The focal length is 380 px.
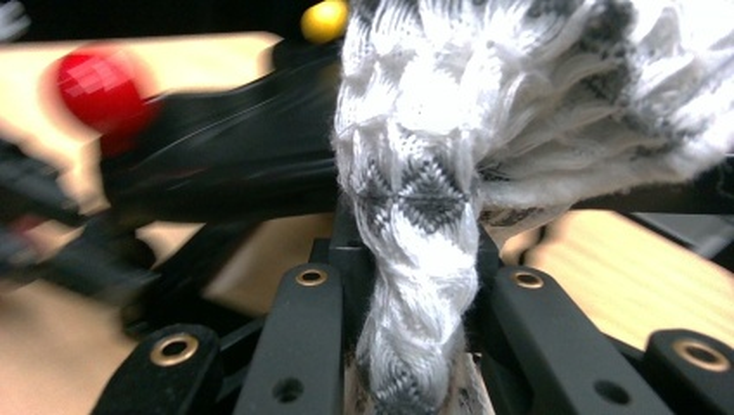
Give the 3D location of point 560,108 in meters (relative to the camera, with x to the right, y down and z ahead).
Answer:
(0.039, -0.020, 0.075)

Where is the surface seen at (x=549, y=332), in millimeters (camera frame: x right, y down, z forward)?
(30, 20, 60)

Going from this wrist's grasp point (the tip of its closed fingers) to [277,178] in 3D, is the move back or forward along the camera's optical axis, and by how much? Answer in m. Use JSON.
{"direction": "forward", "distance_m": 0.038}

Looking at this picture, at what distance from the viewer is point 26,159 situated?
0.584 feet

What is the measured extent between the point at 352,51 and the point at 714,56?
0.213ft

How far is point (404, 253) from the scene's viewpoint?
0.071 m

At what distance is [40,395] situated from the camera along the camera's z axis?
0.575 feet

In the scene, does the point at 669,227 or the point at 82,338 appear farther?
the point at 669,227

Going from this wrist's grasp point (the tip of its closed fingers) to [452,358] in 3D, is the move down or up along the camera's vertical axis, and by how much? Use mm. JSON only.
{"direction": "down", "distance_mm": 20}

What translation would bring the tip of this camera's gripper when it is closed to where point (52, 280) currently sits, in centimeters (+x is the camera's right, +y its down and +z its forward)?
(-14.2, 2.3, 4.7)

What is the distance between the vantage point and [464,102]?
69mm

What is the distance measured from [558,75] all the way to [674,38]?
0.060ft

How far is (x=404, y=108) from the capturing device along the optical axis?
0.071 m

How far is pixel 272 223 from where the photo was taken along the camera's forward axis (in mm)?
307

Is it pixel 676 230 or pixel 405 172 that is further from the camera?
pixel 676 230

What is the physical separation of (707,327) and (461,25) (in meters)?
0.443

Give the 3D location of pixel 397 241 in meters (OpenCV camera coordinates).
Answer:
(0.006, 0.006, 0.072)

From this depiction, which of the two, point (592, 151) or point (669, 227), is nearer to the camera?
point (592, 151)

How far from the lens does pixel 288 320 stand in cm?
6.3

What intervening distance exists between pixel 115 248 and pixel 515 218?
179 millimetres

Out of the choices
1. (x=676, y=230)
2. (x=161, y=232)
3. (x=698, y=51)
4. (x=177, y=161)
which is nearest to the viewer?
(x=698, y=51)

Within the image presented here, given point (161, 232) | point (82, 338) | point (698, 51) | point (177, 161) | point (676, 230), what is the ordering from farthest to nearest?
1. point (676, 230)
2. point (161, 232)
3. point (82, 338)
4. point (177, 161)
5. point (698, 51)

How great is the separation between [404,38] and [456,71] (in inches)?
0.48

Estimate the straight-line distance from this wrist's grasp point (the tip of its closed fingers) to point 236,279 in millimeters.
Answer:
178

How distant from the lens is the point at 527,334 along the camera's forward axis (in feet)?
0.200

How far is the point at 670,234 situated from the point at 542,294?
1.823 meters

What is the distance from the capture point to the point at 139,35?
3.772 ft
